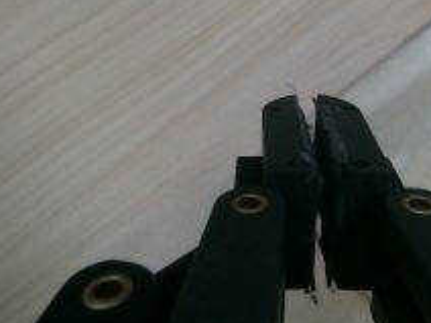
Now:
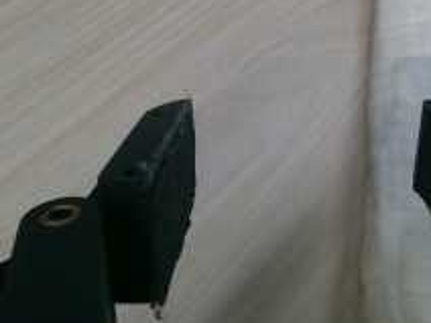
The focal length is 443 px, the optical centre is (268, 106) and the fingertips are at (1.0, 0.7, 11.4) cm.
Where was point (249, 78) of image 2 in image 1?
[342, 74]
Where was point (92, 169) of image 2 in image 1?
[197, 154]
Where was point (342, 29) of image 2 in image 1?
[430, 28]
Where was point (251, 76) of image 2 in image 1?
[343, 72]
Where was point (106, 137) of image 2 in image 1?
[210, 125]
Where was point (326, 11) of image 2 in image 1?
[418, 10]
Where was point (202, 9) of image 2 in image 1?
[297, 6]
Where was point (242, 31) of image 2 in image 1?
[335, 29]
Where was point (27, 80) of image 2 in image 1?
[140, 70]
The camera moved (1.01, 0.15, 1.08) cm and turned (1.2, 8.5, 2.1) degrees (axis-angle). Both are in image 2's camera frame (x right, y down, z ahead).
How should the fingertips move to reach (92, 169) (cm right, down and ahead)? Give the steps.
In image 1: (197, 154)
Lens distortion: small
Without the rotation = (197, 154) rotated by (-1.2, -8.5, -2.1) degrees = (129, 169)
Parallax in x = 129 - 92 = 37 px
Pixels from centre = 129 - 268 = -139 px
Depth = (focal length × move right - pixels from centre × move ahead) / parallax = (443 × 1.01 - (-139) × 1.08) / 37 = (447.43 - (-150.12)) / 37 = 597.55 / 37 = 16.1 cm
Right of the camera = (x - centre x) × depth / focal length = (92 - 268) × 16.1 / 443 = -6.4 cm
Down from the camera = (y - centre y) × depth / focal length = (169 - 106) × 16.1 / 443 = 2.3 cm
From the fingertips = (right, down, depth) - fingertips = (-6.4, 2.3, 16.1) - (1.0, 0.7, 11.4) = (-7.4, 1.6, 4.7) cm
Between the fingers? no
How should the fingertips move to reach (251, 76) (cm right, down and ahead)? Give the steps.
In image 1: (343, 72)
Lens distortion: small
Without the rotation = (343, 72) rotated by (-1.2, -8.5, -2.1) degrees = (275, 80)
Parallax in x = 275 - 251 = 24 px
Pixels from centre = 275 - 268 = 7 px
Depth = (focal length × move right - pixels from centre × move ahead) / parallax = (443 × 1.01 - 7 × 1.08) / 24 = (447.43 - 7.56) / 24 = 439.87 / 24 = 18.3 cm
Right of the camera = (x - centre x) × depth / focal length = (251 - 268) × 18.3 / 443 = -0.7 cm
Down from the camera = (y - centre y) × depth / focal length = (76 - 106) × 18.3 / 443 = -1.2 cm
From the fingertips = (right, down, depth) - fingertips = (-0.7, -1.2, 18.3) - (1.0, 0.7, 11.4) = (-1.7, -1.9, 6.9) cm
Between the fingers? no
